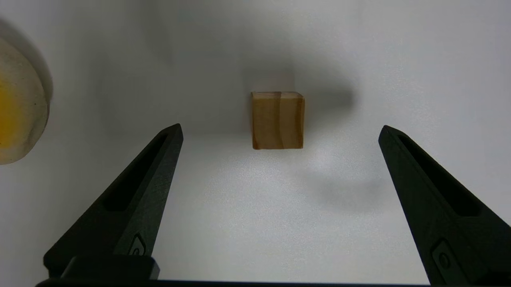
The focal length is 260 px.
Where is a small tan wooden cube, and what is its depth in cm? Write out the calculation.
Pixel: (277, 106)
Edge pixels: (252, 120), (303, 120)
Apparent size = 303 - 252 = 51 px
Actual size ~ 2.5 cm
Distance from the camera = focal length * actual size / apparent size = 260 * 2.5 / 51 = 12.7 cm
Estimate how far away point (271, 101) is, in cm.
12.1
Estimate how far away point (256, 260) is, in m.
0.181
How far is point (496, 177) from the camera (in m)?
0.178
